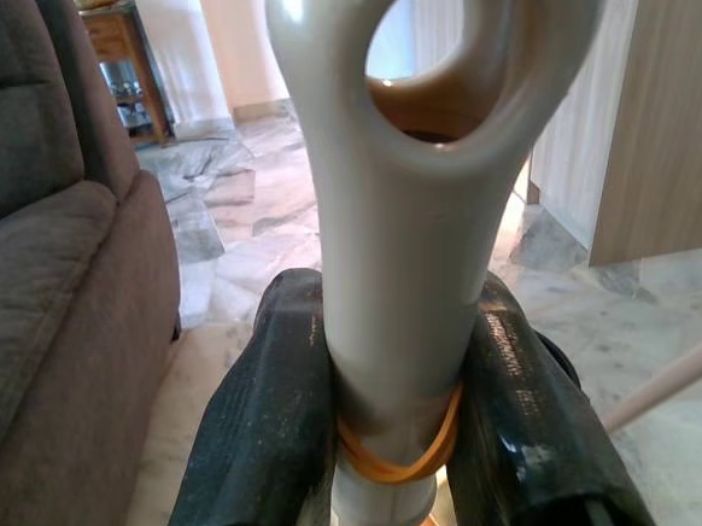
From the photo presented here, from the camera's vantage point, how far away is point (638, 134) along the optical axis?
118.0 centimetres

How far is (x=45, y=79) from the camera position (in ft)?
2.84

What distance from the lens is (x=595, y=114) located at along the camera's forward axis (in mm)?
1261

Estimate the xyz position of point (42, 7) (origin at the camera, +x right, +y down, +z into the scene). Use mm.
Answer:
(-576, -477, 909)

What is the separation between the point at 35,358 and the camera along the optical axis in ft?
1.90

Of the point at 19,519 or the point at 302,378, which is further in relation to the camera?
the point at 19,519

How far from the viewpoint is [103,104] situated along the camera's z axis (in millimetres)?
991

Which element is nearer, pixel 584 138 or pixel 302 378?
pixel 302 378

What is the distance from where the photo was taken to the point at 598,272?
4.499ft

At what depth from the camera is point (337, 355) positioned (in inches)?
2.61

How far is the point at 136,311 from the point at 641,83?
1184 millimetres

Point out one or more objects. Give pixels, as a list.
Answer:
- broom handle (403, 274)

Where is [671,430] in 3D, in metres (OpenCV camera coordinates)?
(0.613, 0.320, 0.945)

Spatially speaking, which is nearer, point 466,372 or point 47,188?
point 466,372

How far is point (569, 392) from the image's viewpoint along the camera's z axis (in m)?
0.07

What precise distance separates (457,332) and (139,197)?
111.3 centimetres

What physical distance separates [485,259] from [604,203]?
1.39m

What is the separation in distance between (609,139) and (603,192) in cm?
13.8
